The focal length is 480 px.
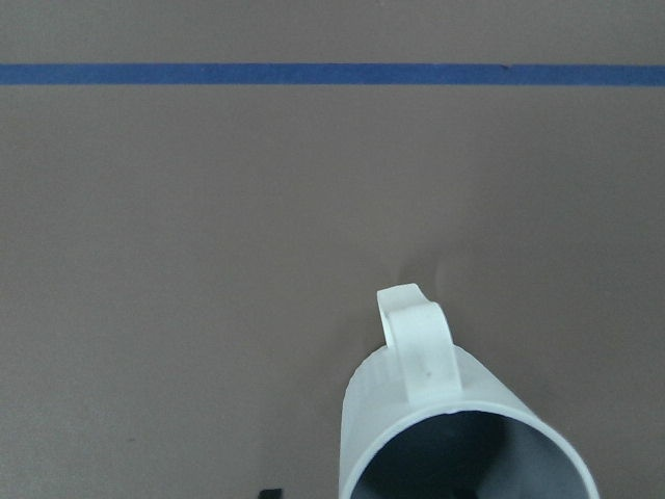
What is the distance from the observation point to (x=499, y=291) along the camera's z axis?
0.778 ft

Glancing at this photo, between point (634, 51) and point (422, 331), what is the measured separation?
6.93 inches

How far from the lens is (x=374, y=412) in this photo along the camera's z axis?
0.186m

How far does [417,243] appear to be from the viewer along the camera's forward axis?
0.236m

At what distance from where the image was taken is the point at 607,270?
0.235m

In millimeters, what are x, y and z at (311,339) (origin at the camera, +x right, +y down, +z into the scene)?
(-11, 43, 241)

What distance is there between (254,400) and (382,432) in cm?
9.4

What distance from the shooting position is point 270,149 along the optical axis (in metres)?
0.235

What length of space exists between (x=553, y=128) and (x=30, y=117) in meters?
0.254

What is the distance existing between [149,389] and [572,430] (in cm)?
21.3

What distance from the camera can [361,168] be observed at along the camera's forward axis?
0.769 feet

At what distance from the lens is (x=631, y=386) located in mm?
239

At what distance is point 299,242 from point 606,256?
0.150 metres

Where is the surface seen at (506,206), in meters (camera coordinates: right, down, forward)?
(0.084, -0.022, 0.234)

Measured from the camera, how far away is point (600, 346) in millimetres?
238

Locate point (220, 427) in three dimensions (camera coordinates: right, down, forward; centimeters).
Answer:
(-5.7, 8.9, 24.5)

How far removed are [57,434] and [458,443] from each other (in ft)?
0.664

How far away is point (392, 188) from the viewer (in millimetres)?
235
